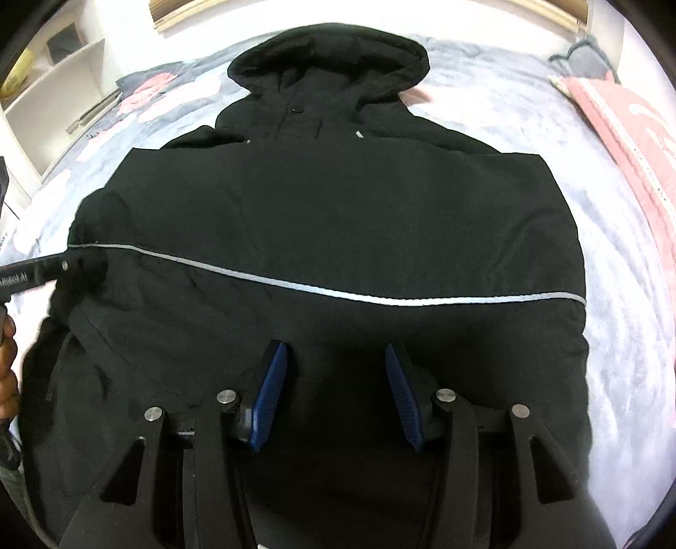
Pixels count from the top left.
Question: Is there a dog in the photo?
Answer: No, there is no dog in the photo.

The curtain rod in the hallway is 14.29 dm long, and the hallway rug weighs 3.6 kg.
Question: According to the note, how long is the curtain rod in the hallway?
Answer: The curtain rod in the hallway is 14.29 dm long.

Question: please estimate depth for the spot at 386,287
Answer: 12.4 cm

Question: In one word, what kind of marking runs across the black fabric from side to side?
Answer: Stripe

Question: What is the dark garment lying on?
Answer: A fluffy bedspread

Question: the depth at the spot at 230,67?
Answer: 27.3 cm

